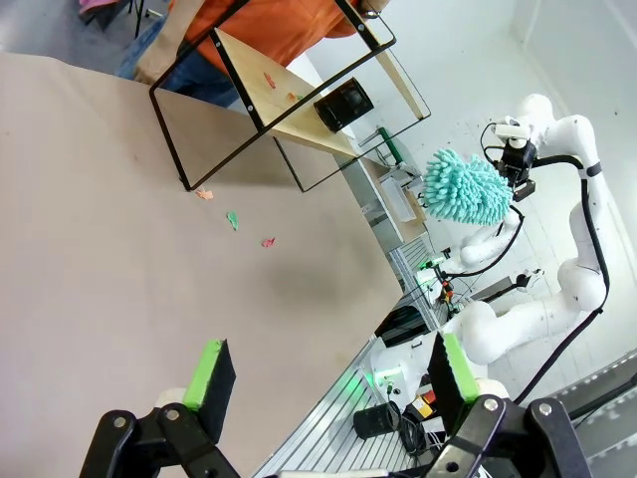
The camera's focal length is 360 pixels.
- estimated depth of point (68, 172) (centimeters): 32.5
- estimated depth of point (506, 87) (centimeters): 316.1
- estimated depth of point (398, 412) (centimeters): 92.6
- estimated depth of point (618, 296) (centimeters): 280.9
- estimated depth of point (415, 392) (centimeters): 106.5
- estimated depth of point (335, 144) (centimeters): 67.6
